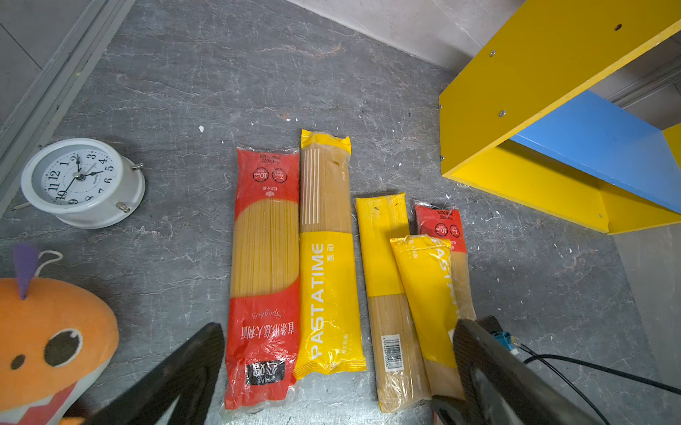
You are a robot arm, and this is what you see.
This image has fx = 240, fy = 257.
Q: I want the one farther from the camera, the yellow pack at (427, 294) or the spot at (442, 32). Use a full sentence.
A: Of the yellow pack at (427, 294) and the spot at (442, 32), the one farther from the camera is the spot at (442, 32).
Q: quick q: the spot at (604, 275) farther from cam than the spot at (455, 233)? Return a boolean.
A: True
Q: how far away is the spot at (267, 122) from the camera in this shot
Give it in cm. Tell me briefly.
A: The depth of the spot at (267, 122) is 38.8 centimeters.
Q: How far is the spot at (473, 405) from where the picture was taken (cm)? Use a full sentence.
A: From where the picture was taken, the spot at (473, 405) is about 8.4 centimeters away.
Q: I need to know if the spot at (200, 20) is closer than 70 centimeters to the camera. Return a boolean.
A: True
